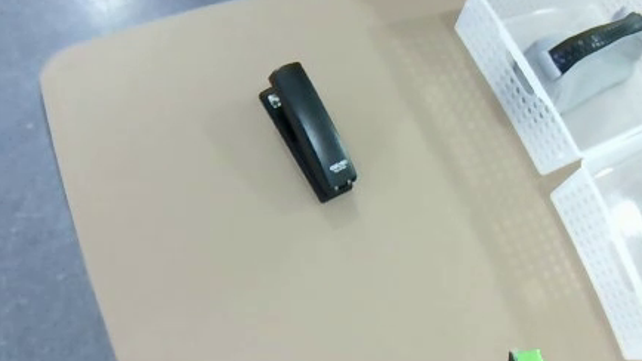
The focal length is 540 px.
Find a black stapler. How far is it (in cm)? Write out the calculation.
Pixel: (293, 105)
Edge pixels: (274, 71), (343, 191)
Apparent size = √((343 - 274)² + (191 - 71)²) = 138 px
Actual size ≈ 11.8 cm
Distance = focal length × actual size / apparent size = 540 × 11.8 / 138 = 46.2 cm
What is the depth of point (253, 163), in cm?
46.9
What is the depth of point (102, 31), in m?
1.521
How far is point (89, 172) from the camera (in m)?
0.439
